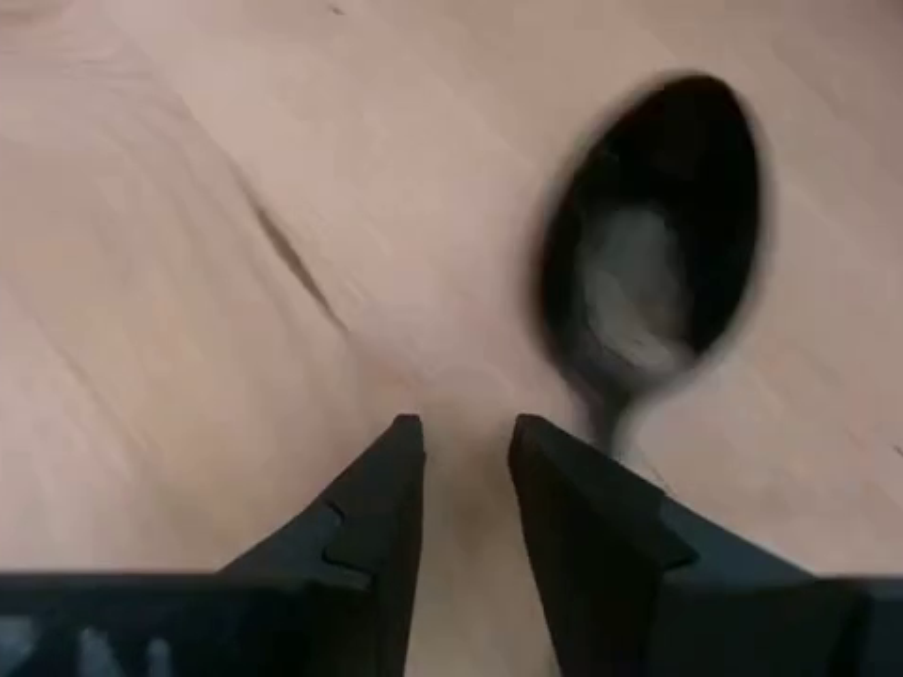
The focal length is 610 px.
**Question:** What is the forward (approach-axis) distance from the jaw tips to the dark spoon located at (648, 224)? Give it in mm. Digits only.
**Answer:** 16

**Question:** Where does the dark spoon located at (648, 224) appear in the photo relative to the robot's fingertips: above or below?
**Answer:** above

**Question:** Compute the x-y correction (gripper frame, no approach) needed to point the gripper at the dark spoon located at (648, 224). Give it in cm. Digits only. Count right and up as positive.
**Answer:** 3.1, 3.6

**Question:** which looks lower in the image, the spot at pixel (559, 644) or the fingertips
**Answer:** the spot at pixel (559, 644)

